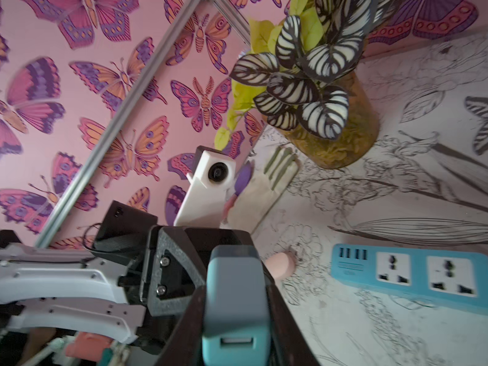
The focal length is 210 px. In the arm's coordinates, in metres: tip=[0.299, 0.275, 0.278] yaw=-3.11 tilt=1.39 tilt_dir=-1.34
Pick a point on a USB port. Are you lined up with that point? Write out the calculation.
USB port: at (234, 341)
Where the gripper would land if lowered vertically: (237, 298)
Error right in the picture ≈ 0.008 m
Error up in the picture ≈ -0.017 m
Picture right, in the arm's axes = (cos(yaw), sin(yaw)) = (cos(-3.11), sin(-3.11)) = (-1.000, -0.032)
Picture up, in the arm's axes = (-sin(yaw), cos(yaw)) = (0.032, -1.000)
Move = error right × picture right + error up × picture up = 0.008 × (-1.000, -0.032) + (-0.017) × (0.032, -1.000) = (-0.009, 0.017) m
New position = tip + move = (0.299, 0.275) + (-0.009, 0.017) = (0.290, 0.292) m
Distance to move = √((-0.009)² + 0.017²) = 0.019 m
Lined up (within 0.02 m)? 0.019 < 0.02, so yes
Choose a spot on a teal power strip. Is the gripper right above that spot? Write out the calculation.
Teal power strip: at (415, 280)
Where the gripper would land if lowered vertically: (237, 298)
Error right in the picture ≈ 0.041 m
Error up in the picture ≈ 0.067 m
Picture right, in the arm's axes = (cos(yaw), sin(yaw)) = (cos(-3.11), sin(-3.11)) = (-1.000, -0.032)
Picture up, in the arm's axes = (-sin(yaw), cos(yaw)) = (0.032, -1.000)
Move = error right × picture right + error up × picture up = 0.041 × (-1.000, -0.032) + 0.067 × (0.032, -1.000) = (-0.039, -0.068) m
New position = tip + move = (0.299, 0.275) + (-0.039, -0.068) = (0.260, 0.207) m
Distance to move = √((-0.039)² + (-0.068)²) = 0.078 m
Lined up (within 0.02 m)? 0.078 ≥ 0.02, so no
